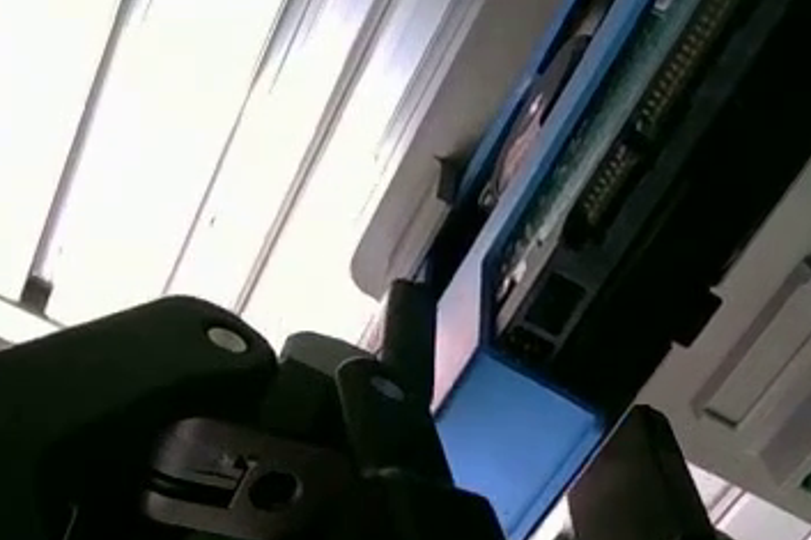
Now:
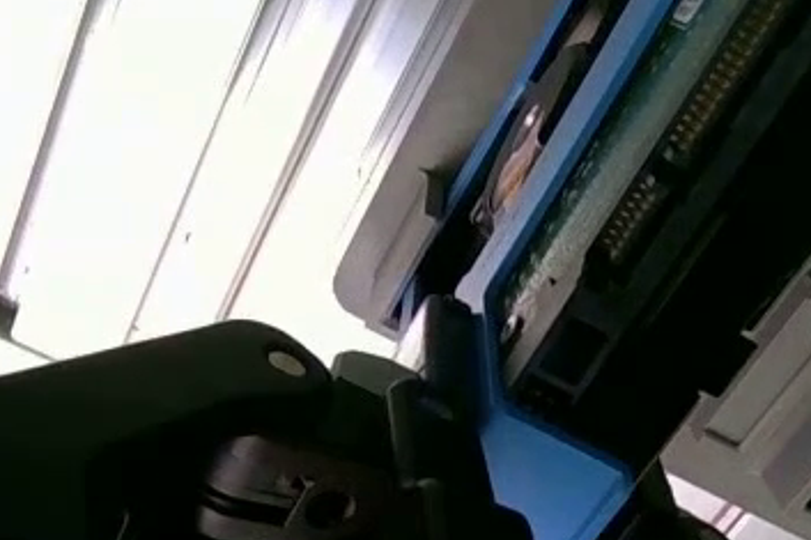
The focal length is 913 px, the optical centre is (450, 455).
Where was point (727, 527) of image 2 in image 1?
[729, 509]
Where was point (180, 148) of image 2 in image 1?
[207, 136]
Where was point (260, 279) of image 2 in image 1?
[281, 260]
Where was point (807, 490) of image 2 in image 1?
[802, 469]
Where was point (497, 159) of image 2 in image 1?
[504, 146]
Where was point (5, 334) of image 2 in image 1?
[40, 312]
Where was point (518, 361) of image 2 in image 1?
[505, 315]
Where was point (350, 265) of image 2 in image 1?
[367, 247]
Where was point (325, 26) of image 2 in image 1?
[344, 21]
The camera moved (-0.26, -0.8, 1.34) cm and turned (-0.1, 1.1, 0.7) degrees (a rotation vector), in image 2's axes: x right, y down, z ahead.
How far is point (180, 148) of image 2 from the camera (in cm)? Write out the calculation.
Same point in image 1: (207, 136)
Lens distortion: small
Without the rotation = (207, 136) rotated by (0.1, -1.1, -0.7) degrees = (184, 136)
Parallax in y = 136 - 148 = -12 px
Pixels from centre = 136 - 455 = -319 px
Depth = (focal length * move down - pixels from centre * move ahead) / parallax = (913 * (-0.8) - (-319) * 1.34) / (-12) = (-730.4 - (-427.46)) / (-12) = -302.94 / (-12) = 25.2 cm
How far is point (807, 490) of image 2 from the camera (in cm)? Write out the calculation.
Same point in image 1: (802, 469)
Lens distortion: small
Without the rotation = (802, 469) rotated by (0.1, -1.1, -0.7) degrees = (782, 463)
Parallax in y = 463 - 490 = -27 px
Pixels from centre = 463 - 455 = 8 px
Depth = (focal length * move down - pixels from centre * move ahead) / parallax = (913 * (-0.8) - 8 * 1.34) / (-27) = (-730.4 - 10.72) / (-27) = -741.12 / (-27) = 27.4 cm
